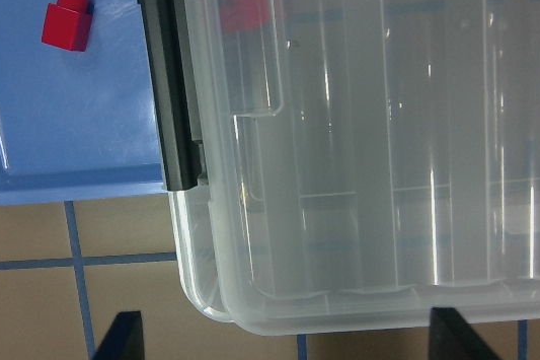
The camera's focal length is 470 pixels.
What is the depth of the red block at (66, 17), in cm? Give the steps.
Actual span ≈ 4.0 cm
Opposite edges: (47, 13), (90, 22)
Span in pixels = √((90 − 47)² + (22 − 13)²) = 44 px
Distance from the camera = focal length × actual span ÷ span in pixels = 470 × 4.0 ÷ 44 = 42.7 cm
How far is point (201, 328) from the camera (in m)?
0.525
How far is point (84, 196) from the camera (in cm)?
47.5
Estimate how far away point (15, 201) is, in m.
0.479
